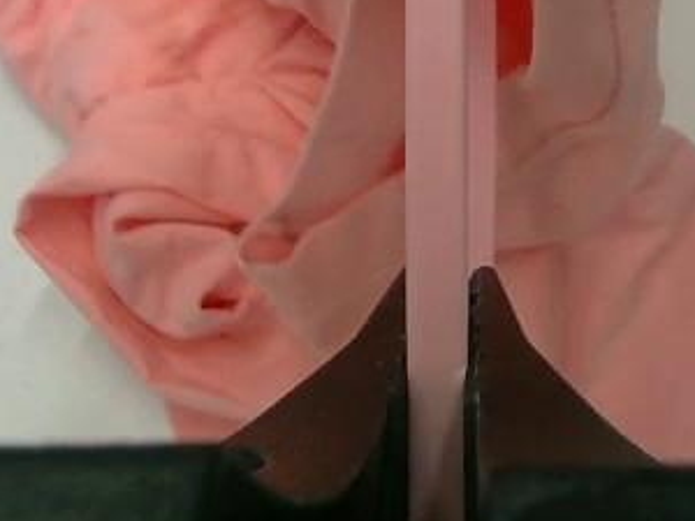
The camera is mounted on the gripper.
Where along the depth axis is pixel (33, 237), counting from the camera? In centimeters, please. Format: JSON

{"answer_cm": 31.0}

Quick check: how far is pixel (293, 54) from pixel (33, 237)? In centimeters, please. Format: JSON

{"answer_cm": 10.9}

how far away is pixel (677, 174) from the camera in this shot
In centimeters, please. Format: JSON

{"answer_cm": 29.3}

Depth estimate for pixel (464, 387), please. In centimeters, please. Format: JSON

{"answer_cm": 9.8}

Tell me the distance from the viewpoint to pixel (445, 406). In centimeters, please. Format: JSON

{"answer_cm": 9.9}

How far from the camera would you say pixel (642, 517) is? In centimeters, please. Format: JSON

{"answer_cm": 3.3}

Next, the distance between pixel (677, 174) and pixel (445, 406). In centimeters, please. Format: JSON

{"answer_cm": 22.3}

